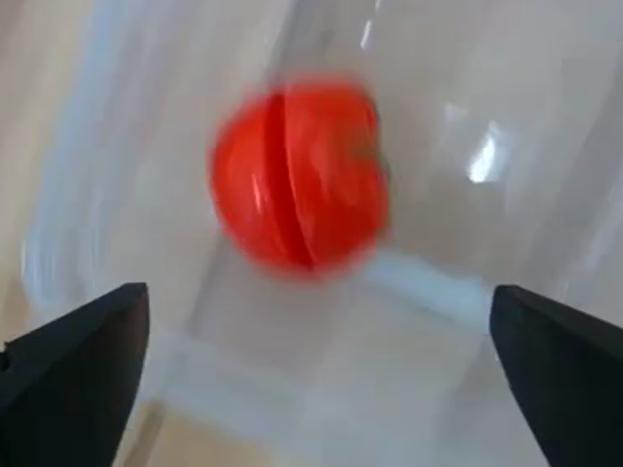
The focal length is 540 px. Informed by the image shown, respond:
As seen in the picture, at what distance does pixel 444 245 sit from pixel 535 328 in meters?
0.111

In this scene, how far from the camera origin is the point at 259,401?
21.4 cm

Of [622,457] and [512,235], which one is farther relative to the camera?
[512,235]

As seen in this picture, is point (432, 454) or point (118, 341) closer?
point (118, 341)

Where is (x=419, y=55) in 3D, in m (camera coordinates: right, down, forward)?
(0.039, -0.066, 0.199)

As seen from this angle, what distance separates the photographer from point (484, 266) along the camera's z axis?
0.205 m

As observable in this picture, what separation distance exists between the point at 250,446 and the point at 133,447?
0.159ft

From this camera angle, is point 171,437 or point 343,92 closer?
point 343,92

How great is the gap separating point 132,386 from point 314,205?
7.8 cm

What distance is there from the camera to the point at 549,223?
20.2 centimetres

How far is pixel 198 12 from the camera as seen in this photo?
0.202 meters

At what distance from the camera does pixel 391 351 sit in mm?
209

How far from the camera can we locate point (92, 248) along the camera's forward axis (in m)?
0.213

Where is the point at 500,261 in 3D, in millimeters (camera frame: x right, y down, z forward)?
(69, 10, 204)

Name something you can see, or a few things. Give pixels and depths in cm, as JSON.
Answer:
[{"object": "red tomato", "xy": [299, 176], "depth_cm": 15.5}]

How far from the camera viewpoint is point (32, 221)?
0.214 metres

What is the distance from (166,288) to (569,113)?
165 millimetres

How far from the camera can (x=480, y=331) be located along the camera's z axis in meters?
0.207
